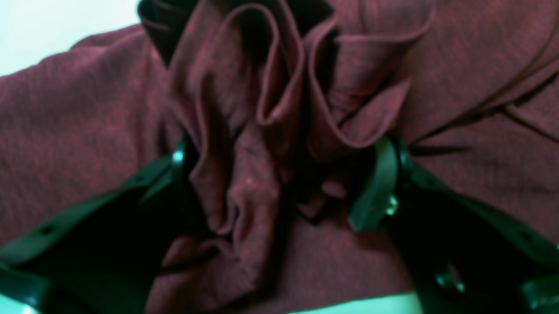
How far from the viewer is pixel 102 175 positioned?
101mm

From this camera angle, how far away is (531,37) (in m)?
0.09

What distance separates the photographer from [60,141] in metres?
0.10

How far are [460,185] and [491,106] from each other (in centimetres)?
3.5

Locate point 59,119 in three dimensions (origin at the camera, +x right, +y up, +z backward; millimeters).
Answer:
(-98, 18, -102)

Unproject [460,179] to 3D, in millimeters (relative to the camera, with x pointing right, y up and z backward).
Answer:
(73, -8, -98)

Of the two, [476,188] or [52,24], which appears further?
[52,24]

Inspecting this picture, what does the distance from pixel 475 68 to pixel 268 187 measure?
0.311ft

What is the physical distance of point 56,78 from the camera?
0.10m

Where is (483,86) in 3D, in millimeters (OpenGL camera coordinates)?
(79, 29, -94)

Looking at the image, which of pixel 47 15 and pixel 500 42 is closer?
pixel 500 42

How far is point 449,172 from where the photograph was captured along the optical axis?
9.8 cm

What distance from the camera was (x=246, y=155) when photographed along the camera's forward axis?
8.2 centimetres

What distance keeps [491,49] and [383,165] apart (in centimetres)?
7.0

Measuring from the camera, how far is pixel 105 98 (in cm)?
10.2

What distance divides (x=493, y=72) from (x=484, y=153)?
0.03 m

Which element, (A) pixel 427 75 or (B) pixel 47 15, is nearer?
(A) pixel 427 75

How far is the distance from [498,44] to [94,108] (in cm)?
17.1

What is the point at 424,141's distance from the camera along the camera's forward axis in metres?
0.10

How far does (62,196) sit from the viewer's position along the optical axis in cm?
10.1

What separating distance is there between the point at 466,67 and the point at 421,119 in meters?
0.03
